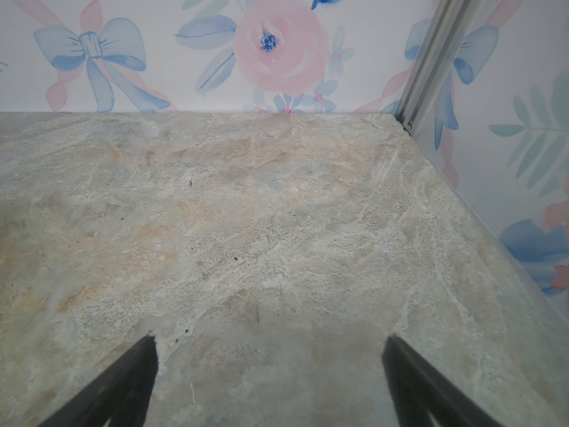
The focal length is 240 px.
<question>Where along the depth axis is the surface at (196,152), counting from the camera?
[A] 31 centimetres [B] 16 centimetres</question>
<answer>A</answer>
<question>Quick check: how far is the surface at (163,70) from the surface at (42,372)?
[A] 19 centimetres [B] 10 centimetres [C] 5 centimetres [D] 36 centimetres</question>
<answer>D</answer>
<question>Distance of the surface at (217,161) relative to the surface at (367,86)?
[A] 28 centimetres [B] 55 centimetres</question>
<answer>A</answer>
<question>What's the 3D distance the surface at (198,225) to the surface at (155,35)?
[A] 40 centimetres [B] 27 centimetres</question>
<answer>B</answer>
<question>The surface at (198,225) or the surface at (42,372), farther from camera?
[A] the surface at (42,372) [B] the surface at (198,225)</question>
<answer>B</answer>
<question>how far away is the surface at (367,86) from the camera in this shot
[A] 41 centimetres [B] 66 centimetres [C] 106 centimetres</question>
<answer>A</answer>
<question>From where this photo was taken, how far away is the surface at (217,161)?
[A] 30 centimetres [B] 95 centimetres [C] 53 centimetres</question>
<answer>A</answer>
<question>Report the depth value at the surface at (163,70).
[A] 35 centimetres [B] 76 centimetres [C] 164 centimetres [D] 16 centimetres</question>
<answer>A</answer>
